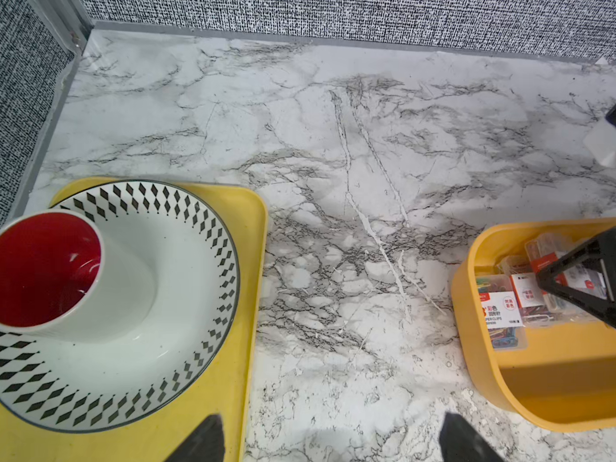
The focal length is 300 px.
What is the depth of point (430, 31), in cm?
44.5
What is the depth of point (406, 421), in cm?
27.0
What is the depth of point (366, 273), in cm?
31.3
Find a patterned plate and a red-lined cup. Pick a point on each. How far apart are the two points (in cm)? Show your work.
Patterned plate: at (74, 386), depth ~ 24.1 cm
Red-lined cup: at (59, 282), depth ~ 24.6 cm
Offset in the image plane ~ 8.0 cm
Depth offset = 24.6 - 24.1 = 0.5 cm
Distance = sqrt(offset in the image plane**2 + depth offset**2) = sqrt(8.0**2 + 0.5**2) = 8.0 cm
